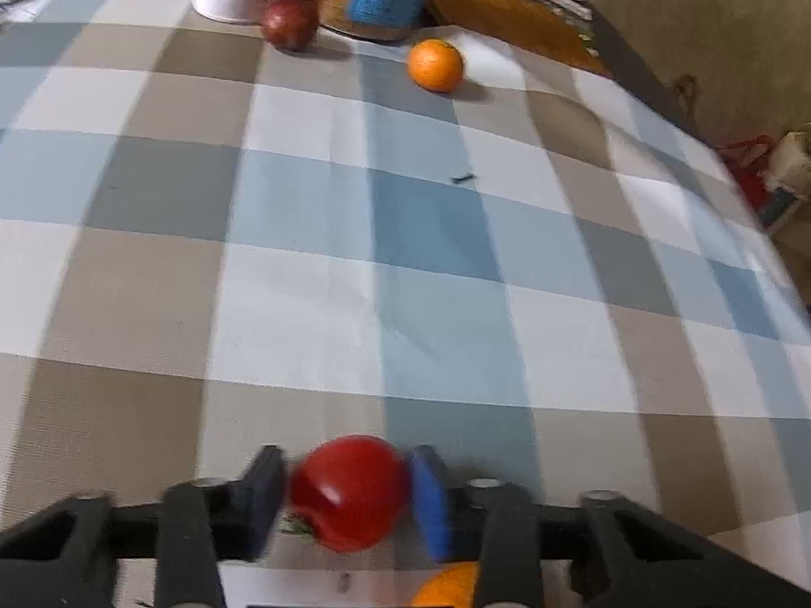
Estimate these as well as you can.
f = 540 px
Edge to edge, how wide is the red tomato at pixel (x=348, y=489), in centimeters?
3.3
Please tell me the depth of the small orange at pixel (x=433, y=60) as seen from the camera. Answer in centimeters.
31.0
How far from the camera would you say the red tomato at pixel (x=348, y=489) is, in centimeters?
14.3
